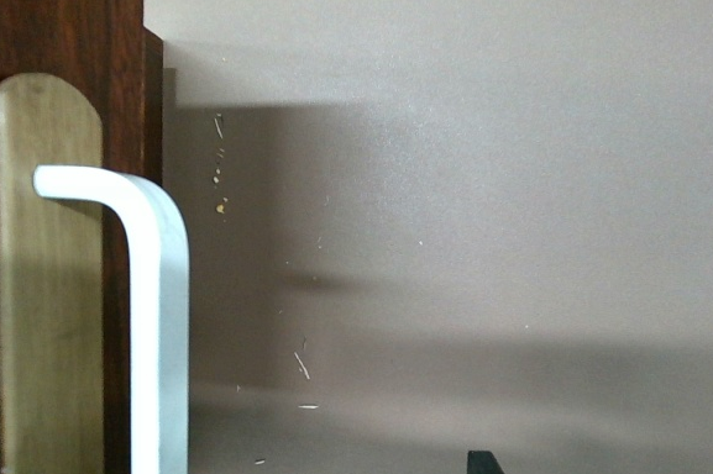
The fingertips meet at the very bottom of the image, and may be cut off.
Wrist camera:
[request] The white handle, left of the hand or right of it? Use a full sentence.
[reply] For alignment with the white handle, the direction of travel is left.
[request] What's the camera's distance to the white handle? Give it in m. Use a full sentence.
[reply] By my estimate, the white handle is 0.105 m from the camera.
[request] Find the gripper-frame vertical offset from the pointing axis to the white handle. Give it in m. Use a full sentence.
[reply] In the gripper frame, the vertical correction needed to align with the white handle is 0.082 m up.
